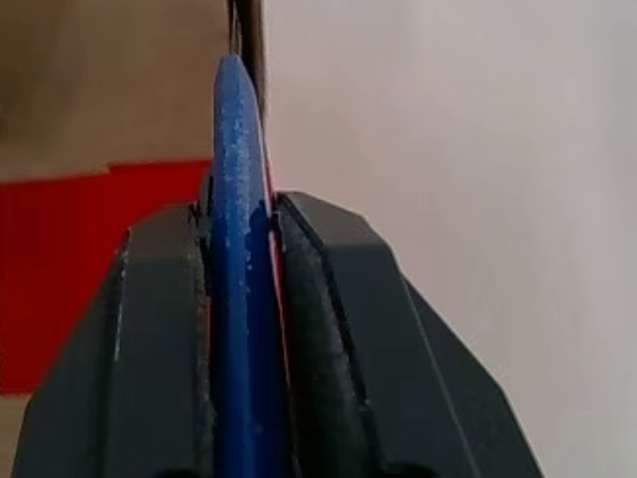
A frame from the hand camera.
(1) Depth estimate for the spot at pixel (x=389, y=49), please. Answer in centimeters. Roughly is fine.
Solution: 24cm.
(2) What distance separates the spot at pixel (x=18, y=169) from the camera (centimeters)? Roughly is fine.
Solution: 15cm.
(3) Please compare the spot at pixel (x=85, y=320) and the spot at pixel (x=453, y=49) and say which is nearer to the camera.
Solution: The spot at pixel (x=85, y=320).
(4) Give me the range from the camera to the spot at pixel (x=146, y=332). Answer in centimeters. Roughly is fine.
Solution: 7cm.
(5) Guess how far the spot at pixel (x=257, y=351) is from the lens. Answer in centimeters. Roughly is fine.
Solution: 8cm.
